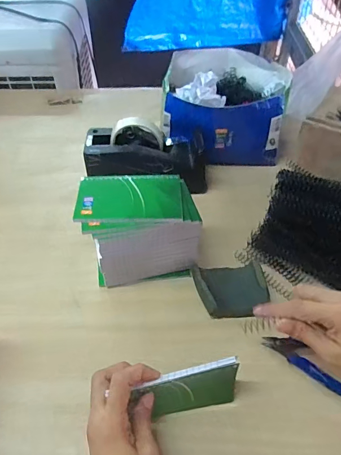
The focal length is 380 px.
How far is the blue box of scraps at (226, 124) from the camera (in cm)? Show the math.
Endpoints: (162, 106), (283, 106)
Real size: about 22.7 cm
Size in pixels = 283 - 162 = 121 px
Depth = focal length * real size / size in pixels = 380 * 22.7 / 121 = 71.3 cm
